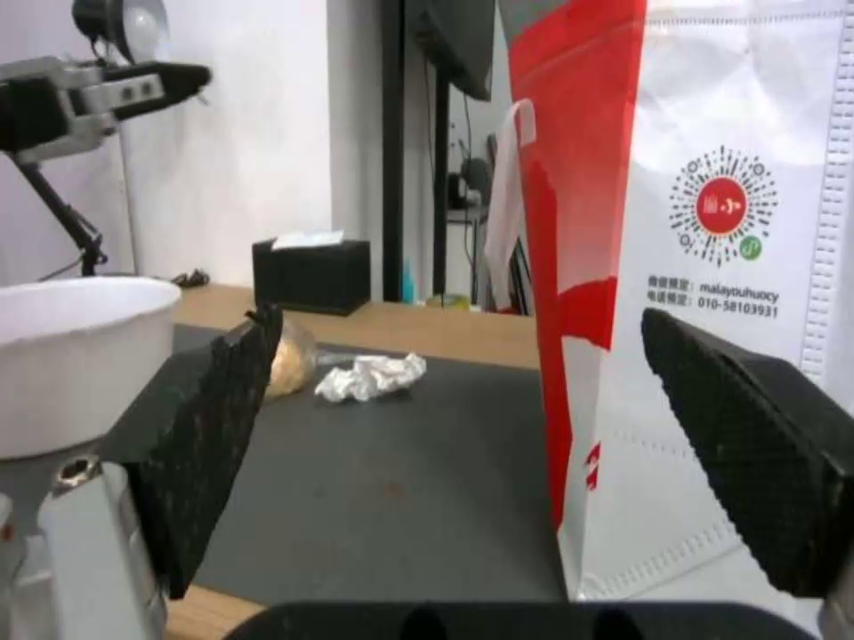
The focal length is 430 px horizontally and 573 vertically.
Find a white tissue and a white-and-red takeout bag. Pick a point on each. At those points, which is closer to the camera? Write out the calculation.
White tissue: pixel (374, 376), depth ≈ 50.7 cm
White-and-red takeout bag: pixel (680, 139), depth ≈ 21.1 cm
Depths: 21.1 < 50.7
Closer: white-and-red takeout bag
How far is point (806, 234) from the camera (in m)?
0.193
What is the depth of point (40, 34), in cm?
104.2
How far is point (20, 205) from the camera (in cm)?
116.4
